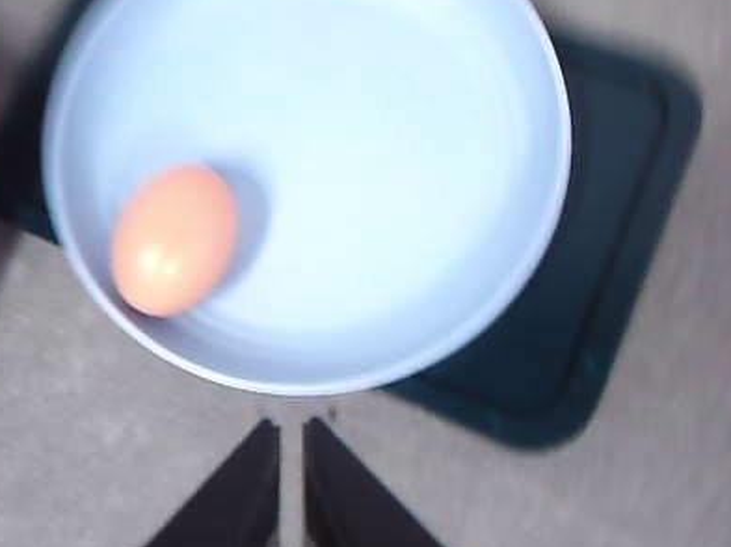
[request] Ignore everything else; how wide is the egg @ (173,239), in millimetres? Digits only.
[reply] 47
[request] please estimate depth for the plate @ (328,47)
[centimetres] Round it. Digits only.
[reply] 35
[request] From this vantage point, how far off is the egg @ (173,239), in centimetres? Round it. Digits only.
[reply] 30
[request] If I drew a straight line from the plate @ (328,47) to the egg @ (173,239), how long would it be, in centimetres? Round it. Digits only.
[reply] 11
